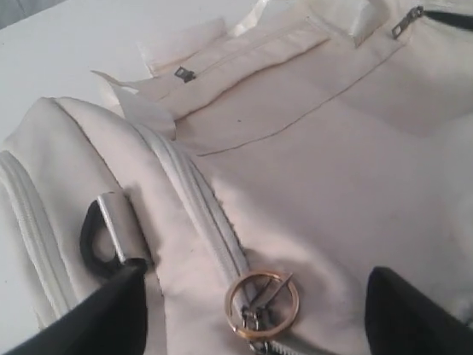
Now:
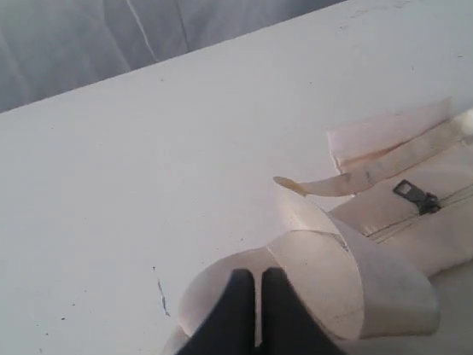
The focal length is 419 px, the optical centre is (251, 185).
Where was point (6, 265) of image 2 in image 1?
out of view
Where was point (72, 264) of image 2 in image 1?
out of view
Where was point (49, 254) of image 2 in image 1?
out of view
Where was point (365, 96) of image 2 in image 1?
[154, 34]
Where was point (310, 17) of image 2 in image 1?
out of view
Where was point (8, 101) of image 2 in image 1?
out of view
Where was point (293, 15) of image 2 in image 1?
out of view
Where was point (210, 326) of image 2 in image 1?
on the gripper
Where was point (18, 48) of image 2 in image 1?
out of view
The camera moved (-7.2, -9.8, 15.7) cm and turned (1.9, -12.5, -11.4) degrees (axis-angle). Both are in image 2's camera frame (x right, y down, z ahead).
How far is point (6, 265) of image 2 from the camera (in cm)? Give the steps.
Same point in image 1: out of view, so can't triangulate
Depth by eye: about 34.3 cm
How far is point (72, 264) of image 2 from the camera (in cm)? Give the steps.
Same point in image 1: out of view, so can't triangulate
Depth by eye: about 33.7 cm
